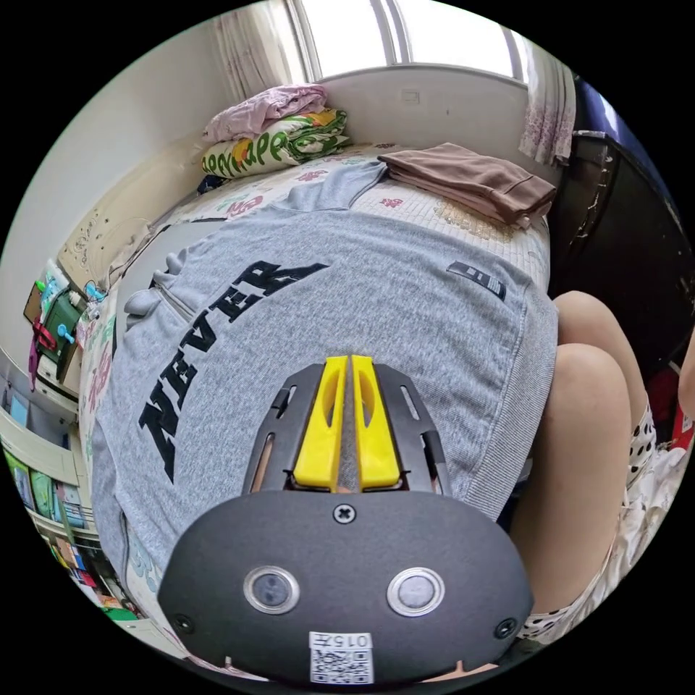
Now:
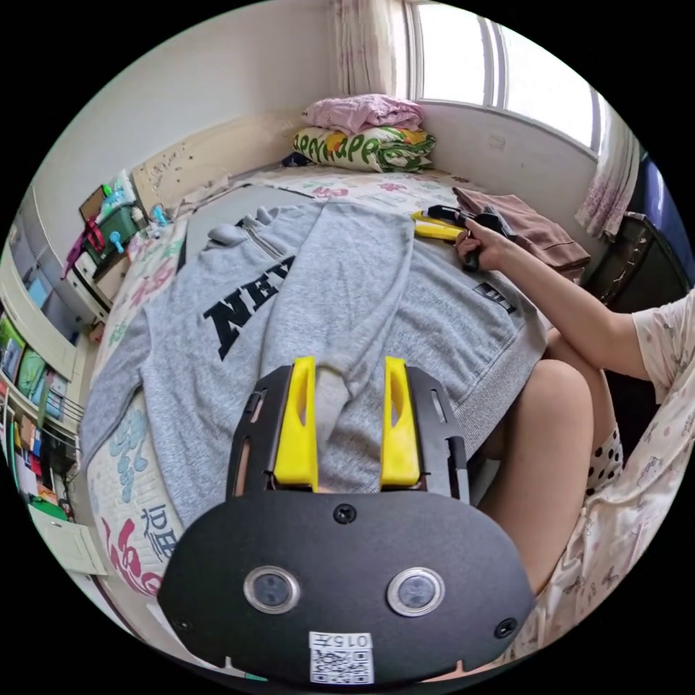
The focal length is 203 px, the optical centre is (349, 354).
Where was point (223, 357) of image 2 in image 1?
[171, 478]
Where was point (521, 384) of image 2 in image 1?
[544, 395]
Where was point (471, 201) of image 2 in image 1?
[405, 164]
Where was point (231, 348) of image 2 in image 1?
[173, 465]
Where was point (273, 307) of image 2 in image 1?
[196, 395]
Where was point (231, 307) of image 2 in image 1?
[158, 407]
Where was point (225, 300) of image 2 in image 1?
[151, 398]
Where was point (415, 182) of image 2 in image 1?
[337, 162]
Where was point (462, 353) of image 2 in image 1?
[463, 392]
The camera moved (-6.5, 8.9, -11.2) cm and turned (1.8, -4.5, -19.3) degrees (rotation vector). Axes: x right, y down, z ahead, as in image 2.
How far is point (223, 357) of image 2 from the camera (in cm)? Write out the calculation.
Same point in image 1: (171, 478)
Lens distortion: too large to triangulate
Depth by eye: about 32.3 cm
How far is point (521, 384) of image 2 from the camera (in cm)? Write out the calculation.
Same point in image 1: (544, 395)
Lens distortion: too large to triangulate
Depth by eye: about 27.5 cm
